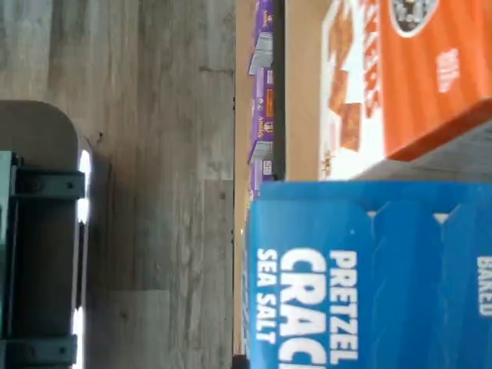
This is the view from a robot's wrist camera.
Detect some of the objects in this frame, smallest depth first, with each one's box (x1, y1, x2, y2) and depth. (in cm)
orange cracker box: [319, 0, 492, 179]; 19.3 cm
purple box: [250, 160, 273, 200]; 80.7 cm
purple box: [248, 68, 274, 162]; 81.6 cm
purple box: [248, 0, 274, 75]; 93.6 cm

